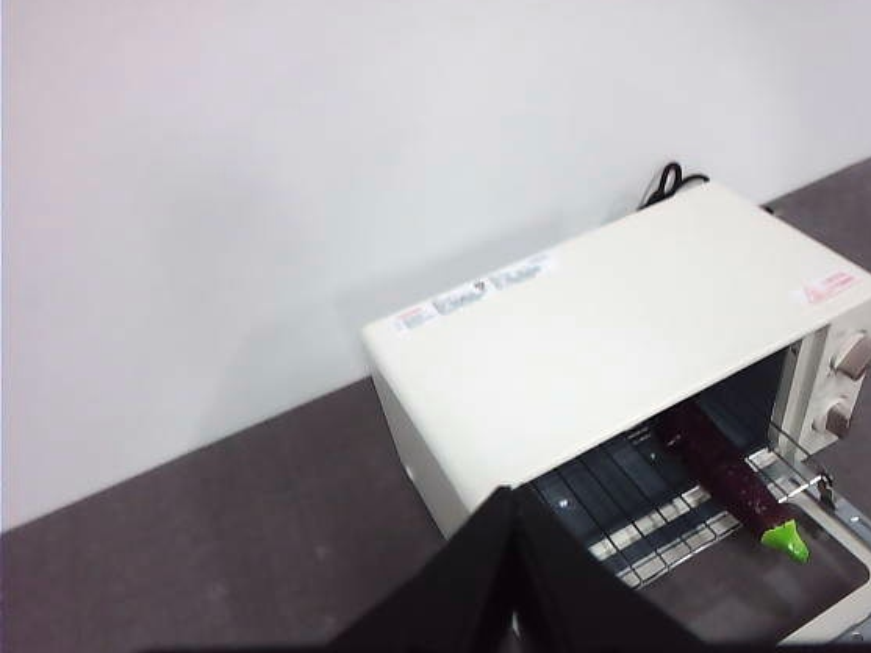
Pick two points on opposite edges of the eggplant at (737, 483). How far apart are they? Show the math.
True size ≈ 3.3 cm
Edges: (719, 500), (751, 471)
Size in pixels = √((751 − 719)² + (500 − 471)²) = 43 px
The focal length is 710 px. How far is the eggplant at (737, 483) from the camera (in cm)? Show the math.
Depth = focal length × true size ÷ size in pixels = 710 × 3.3 ÷ 43 = 54.5 cm
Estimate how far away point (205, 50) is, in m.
0.562
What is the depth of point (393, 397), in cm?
54.0
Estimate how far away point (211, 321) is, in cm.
70.2
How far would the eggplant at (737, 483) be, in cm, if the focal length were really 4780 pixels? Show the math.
Depth = focal length × true size ÷ size in pixels = 4780 × 3.3 ÷ 43 = 366.8 cm
